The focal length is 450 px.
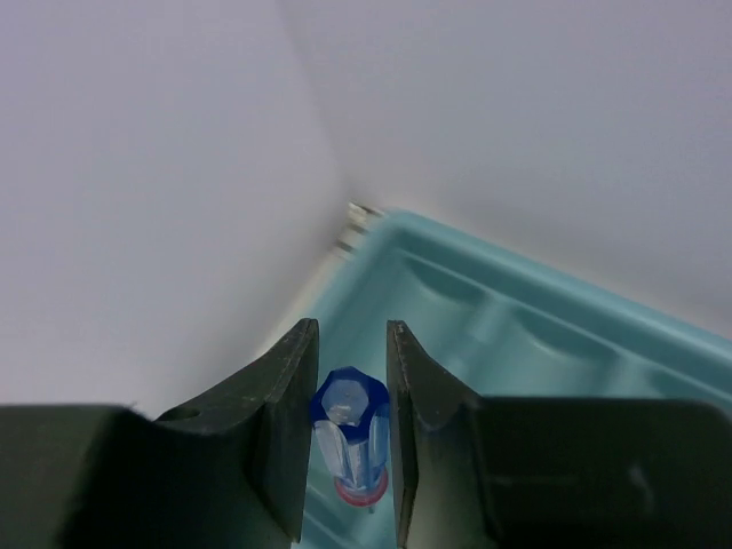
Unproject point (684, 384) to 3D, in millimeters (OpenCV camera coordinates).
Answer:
(239, 79, 335)

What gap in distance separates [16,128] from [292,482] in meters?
0.264

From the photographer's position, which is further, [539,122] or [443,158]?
[443,158]

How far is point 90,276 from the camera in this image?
0.308 m

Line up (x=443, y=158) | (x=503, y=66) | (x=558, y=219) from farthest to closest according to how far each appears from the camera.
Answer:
(x=443, y=158) → (x=558, y=219) → (x=503, y=66)

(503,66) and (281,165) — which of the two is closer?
(503,66)

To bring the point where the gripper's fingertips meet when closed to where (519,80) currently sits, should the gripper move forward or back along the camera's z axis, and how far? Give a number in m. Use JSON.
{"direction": "forward", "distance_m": 0.137}

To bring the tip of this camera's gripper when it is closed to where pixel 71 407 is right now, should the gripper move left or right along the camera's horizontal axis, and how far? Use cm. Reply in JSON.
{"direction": "left", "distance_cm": 1.7}

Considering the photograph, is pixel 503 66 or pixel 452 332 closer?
pixel 503 66

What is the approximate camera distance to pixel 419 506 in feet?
0.209

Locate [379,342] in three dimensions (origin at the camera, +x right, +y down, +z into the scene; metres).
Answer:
(0.010, 0.059, 0.425)

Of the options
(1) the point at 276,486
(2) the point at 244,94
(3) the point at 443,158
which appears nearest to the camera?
(1) the point at 276,486

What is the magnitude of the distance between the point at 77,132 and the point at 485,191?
31.0cm

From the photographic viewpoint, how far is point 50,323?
299 millimetres

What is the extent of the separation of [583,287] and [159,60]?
0.358 meters

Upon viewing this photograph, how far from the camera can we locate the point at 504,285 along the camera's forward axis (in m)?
0.394

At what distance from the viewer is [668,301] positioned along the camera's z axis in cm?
37.1

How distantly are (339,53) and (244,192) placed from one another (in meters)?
0.140

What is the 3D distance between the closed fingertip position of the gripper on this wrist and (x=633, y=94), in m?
0.223

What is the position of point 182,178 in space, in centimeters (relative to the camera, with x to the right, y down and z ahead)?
(-14.0, -7.6, 33.4)

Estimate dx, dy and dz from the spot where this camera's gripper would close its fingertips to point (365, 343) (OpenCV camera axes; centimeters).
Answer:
(0.2, 4.2, 26.5)

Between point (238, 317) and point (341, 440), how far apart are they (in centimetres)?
34.5

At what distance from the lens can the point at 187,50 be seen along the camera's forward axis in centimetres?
29.8

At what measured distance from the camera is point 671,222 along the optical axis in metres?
0.307

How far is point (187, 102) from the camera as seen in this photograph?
1.028 ft

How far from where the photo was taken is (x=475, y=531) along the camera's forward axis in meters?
0.037

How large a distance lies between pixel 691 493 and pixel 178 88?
346 millimetres
